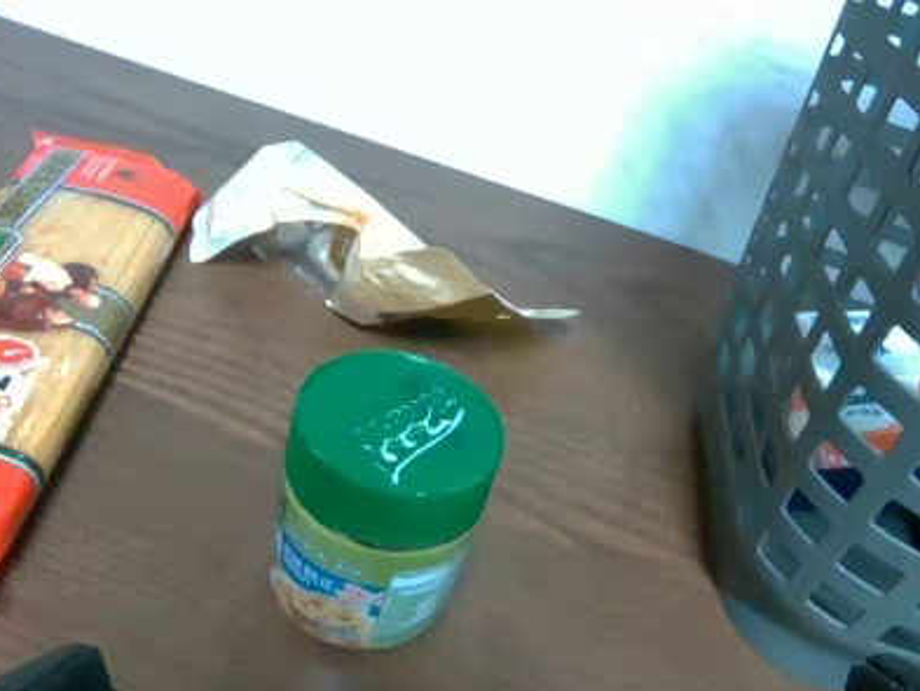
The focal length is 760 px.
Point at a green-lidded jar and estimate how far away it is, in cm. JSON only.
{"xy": [396, 429], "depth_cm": 22.7}
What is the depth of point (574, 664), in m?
0.285
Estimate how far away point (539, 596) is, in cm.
30.5
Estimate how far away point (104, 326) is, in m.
0.322
